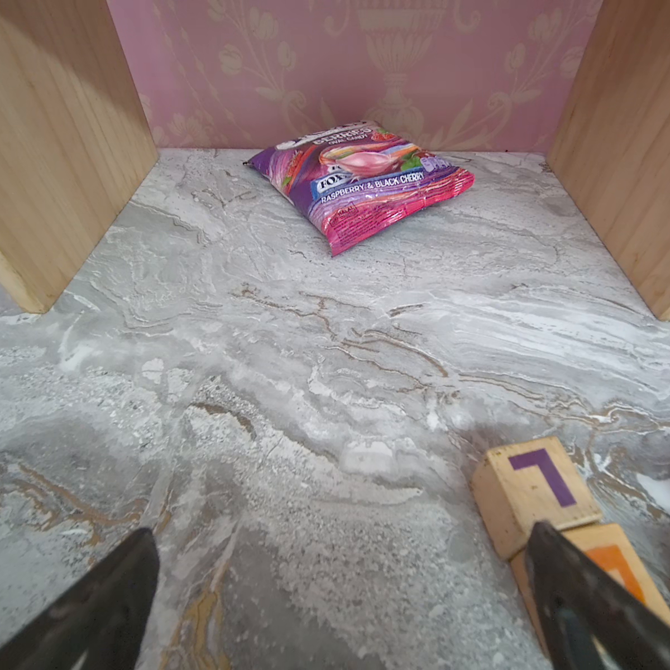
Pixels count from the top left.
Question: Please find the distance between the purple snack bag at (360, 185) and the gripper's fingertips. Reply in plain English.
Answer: Something like 8.5 inches.

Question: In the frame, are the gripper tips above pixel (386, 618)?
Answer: Yes.

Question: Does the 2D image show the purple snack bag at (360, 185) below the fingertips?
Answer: No.

